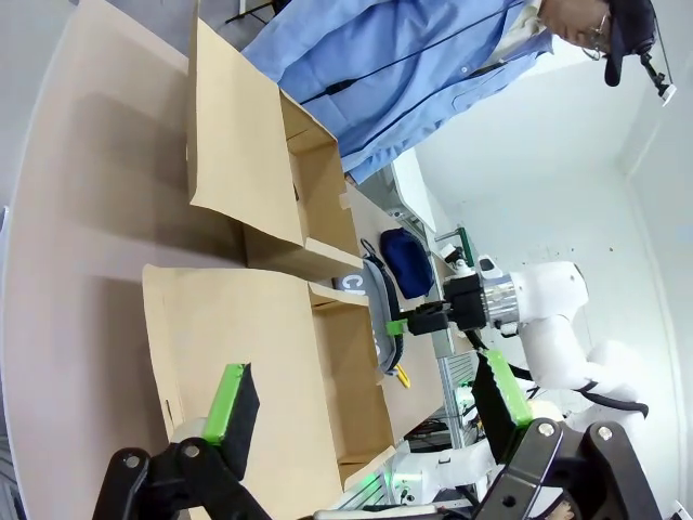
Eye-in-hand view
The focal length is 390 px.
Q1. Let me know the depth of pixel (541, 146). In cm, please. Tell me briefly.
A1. Relative to the camera, pixel (541, 146) sits at a depth of 304.1 centimetres.

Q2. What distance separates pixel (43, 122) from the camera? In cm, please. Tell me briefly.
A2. From where the picture was taken, pixel (43, 122) is about 25.6 centimetres away.

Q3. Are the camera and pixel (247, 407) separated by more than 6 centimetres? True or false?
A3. true

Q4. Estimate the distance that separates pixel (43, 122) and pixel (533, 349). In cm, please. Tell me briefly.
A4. Taking depth into account, pixel (43, 122) and pixel (533, 349) are 74.1 centimetres apart.

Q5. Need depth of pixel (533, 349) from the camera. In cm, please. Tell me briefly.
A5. In this image, the depth of pixel (533, 349) is roughly 61.5 centimetres.

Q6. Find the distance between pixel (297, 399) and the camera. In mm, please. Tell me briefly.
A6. Seen from the camera, pixel (297, 399) lies at a depth of 364 millimetres.

